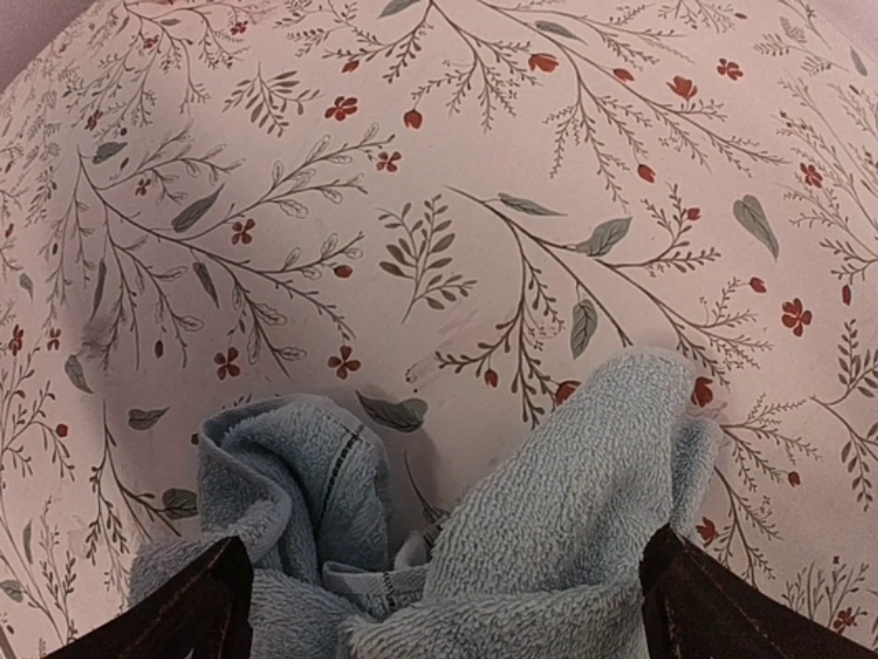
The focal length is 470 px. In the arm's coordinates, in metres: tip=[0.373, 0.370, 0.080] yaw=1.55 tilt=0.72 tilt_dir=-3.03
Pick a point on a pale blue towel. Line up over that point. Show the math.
Pale blue towel: pixel (528, 577)
Going straight down, the gripper lands at: (450, 558)
Gap right in the image ≈ 0.018 m
Gap up in the image ≈ -0.006 m
Image right, in the arm's axes = (cos(yaw), sin(yaw)) = (cos(1.55), sin(1.55)) = (0.021, 1.000)
Image up, in the arm's axes = (-sin(yaw), cos(yaw)) = (-1.000, 0.021)
Move = gap right · image right + gap up · image up = 0.018 · (0.021, 1.000) + (-0.006) · (-1.000, 0.021) = (0.006, 0.018) m
New position = tip + move = (0.373, 0.370) + (0.006, 0.018) = (0.379, 0.388) m
Length of the move = √(0.006² + 0.018²) = 0.019 m
Already lined up (within 0.02 m)? 0.019 < 0.02, so yes
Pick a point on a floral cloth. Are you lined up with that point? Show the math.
Floral cloth: pixel (406, 209)
Going straight down, the gripper lands at: (450, 558)
Gap right in the image ≈ -0.022 m
Gap up in the image ≈ 0.127 m
Image right, in the arm's axes = (cos(yaw), sin(yaw)) = (cos(1.55), sin(1.55)) = (0.021, 1.000)
Image up, in the arm's axes = (-sin(yaw), cos(yaw)) = (-1.000, 0.021)
Move = gap right · image right + gap up · image up = -0.022 · (0.021, 1.000) + 0.127 · (-1.000, 0.021) = (-0.127, -0.019) m
New position = tip + move = (0.373, 0.370) + (-0.127, -0.019) = (0.246, 0.351) m
Length of the move = √((-0.127)² + (-0.019)²) = 0.128 m
Lined up (within 0.02 m)? 0.128 ≥ 0.02, so no
